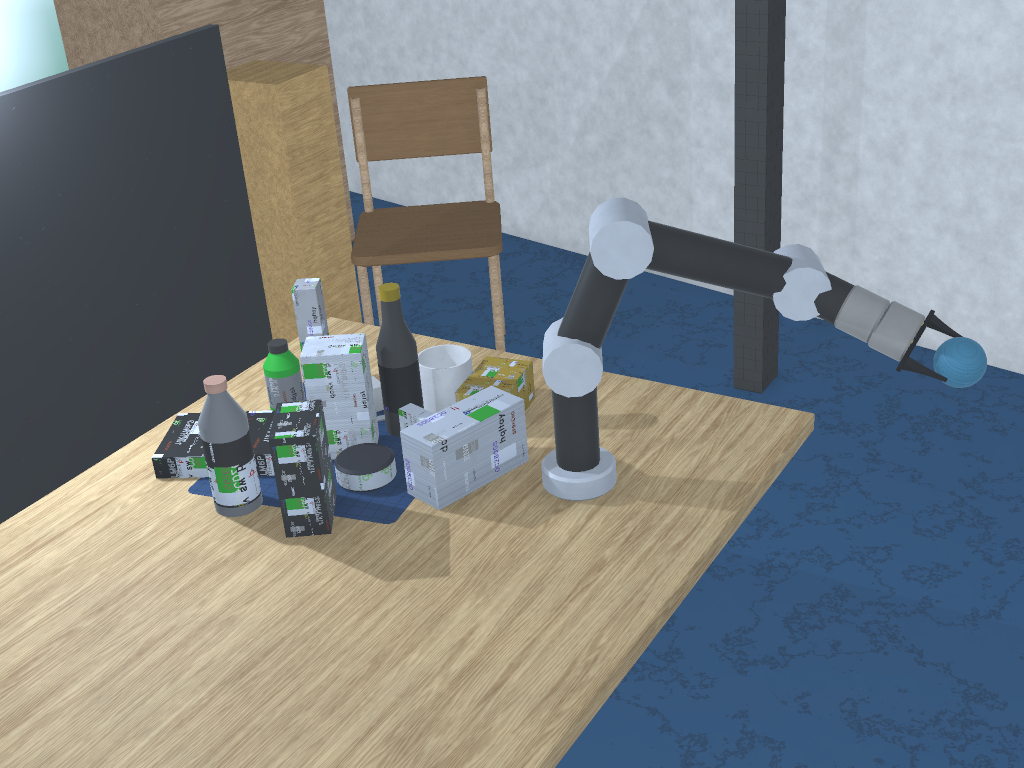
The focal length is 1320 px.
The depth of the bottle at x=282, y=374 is two hundred two centimetres.
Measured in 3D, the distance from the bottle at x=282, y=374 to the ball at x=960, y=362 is ninety-eight centimetres.
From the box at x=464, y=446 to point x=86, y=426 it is seventy-three centimetres.
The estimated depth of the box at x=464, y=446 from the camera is one hundred seventy-eight centimetres.
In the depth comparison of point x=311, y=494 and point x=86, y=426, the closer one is point x=311, y=494.
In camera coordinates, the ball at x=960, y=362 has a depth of one hundred sixty-nine centimetres.
